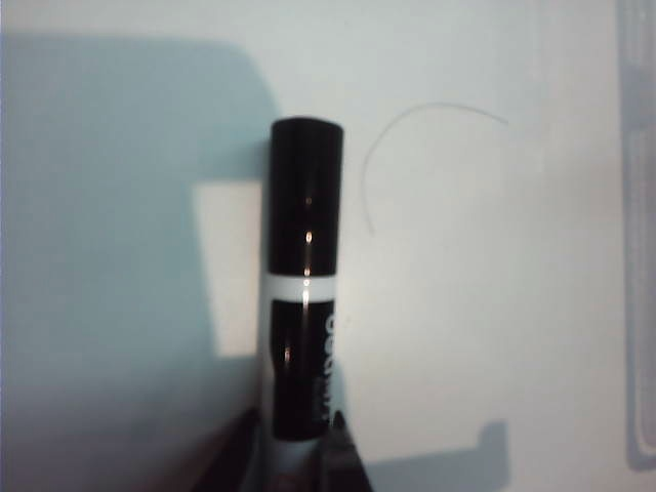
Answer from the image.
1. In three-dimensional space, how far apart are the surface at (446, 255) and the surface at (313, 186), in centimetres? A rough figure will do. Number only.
4
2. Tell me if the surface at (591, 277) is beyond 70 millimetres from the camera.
Yes
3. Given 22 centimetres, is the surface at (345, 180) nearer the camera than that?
Yes
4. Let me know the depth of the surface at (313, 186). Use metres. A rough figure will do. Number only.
0.08
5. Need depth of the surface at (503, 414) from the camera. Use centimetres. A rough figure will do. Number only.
11
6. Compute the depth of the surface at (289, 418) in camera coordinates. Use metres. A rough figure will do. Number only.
0.08
